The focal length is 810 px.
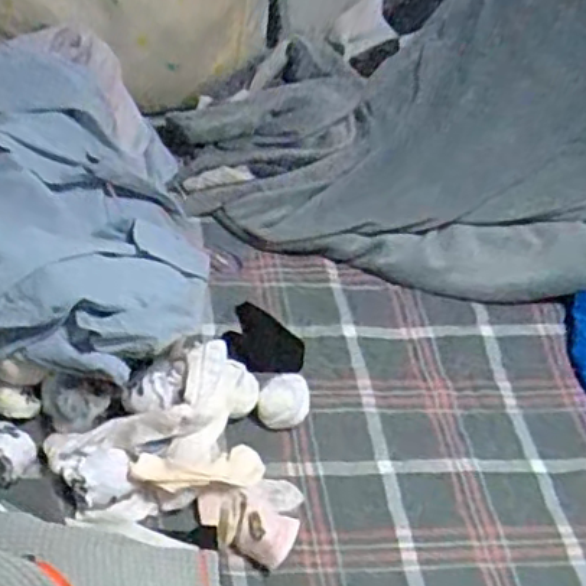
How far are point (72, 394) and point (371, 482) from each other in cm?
35.5

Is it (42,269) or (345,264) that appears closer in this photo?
(42,269)

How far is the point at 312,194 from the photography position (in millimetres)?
1139

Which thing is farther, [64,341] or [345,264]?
[345,264]

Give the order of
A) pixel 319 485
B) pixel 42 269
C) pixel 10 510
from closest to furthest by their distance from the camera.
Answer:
pixel 10 510
pixel 42 269
pixel 319 485

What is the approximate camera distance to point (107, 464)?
2.708ft

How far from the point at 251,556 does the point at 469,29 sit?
0.952 metres

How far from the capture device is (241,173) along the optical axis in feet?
3.784

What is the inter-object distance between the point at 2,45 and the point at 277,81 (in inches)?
15.75

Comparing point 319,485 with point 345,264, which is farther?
point 345,264

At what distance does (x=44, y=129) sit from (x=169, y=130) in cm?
21.2

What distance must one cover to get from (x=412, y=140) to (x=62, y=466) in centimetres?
74.6

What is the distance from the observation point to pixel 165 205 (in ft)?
3.565

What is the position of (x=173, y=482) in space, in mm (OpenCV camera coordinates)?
(-123, 196, 820)

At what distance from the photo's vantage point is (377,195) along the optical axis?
46.54 inches

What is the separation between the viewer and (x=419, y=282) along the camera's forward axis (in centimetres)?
115.6

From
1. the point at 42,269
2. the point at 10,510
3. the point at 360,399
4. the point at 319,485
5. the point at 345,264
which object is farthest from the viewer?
the point at 345,264

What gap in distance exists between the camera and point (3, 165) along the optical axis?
0.962m

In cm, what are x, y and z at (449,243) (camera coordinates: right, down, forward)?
(20.8, -6.5, 118.8)

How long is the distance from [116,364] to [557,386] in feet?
1.918

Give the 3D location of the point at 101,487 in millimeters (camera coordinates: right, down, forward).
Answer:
(-200, 203, 817)

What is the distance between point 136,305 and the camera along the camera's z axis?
803mm

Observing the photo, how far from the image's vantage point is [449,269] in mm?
1163
